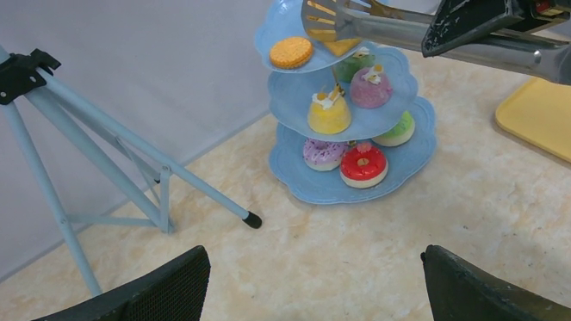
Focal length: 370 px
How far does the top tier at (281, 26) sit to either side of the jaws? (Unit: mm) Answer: Left: 42 mm
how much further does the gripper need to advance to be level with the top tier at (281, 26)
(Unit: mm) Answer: Approximately 364 mm
